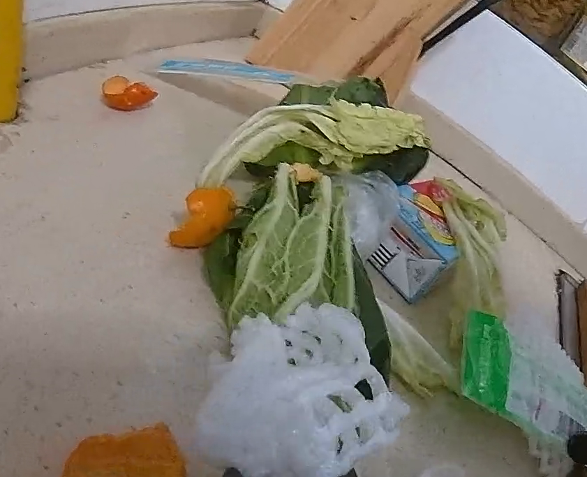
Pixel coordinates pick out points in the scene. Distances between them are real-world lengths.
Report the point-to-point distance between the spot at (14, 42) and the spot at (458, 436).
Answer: 33.1 cm
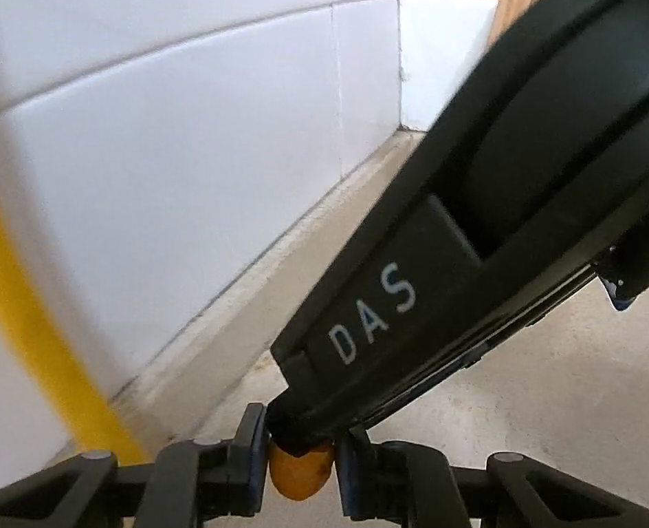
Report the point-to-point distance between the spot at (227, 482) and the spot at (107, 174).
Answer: 14.2 cm
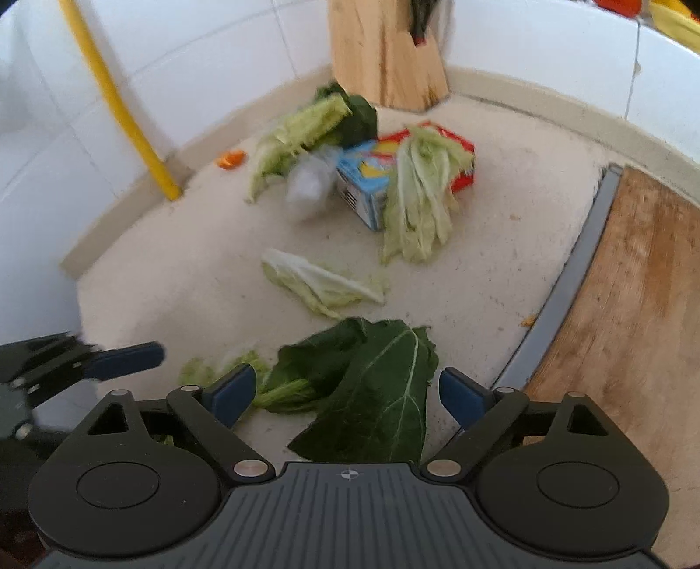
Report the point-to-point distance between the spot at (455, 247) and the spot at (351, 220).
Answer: 8.8 cm
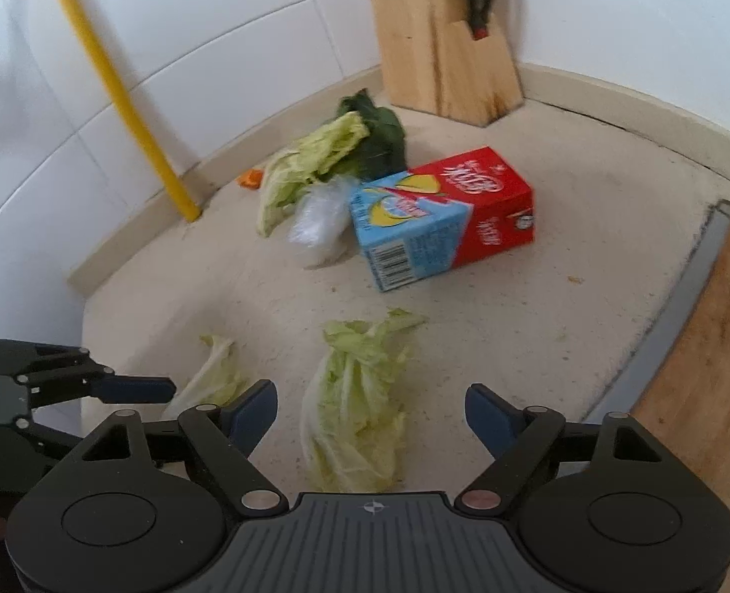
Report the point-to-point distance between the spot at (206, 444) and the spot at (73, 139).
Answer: 41.5 cm
